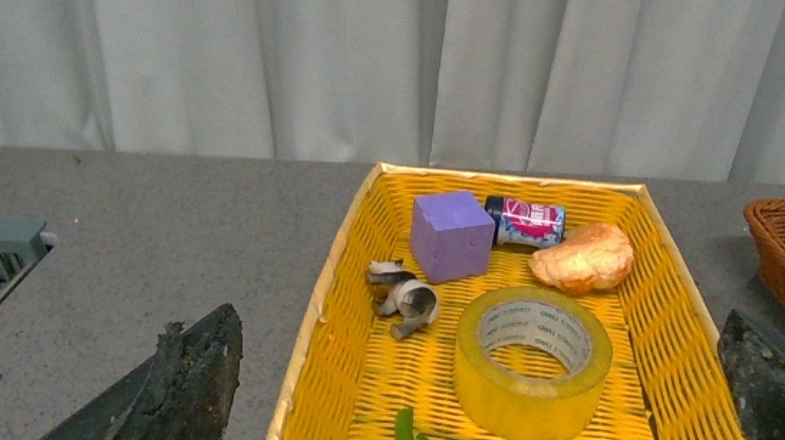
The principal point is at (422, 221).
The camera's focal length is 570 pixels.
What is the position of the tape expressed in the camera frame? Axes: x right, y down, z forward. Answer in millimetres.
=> (70, 123, 371)
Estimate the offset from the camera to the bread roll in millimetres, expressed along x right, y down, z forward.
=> (147, 33, 494)
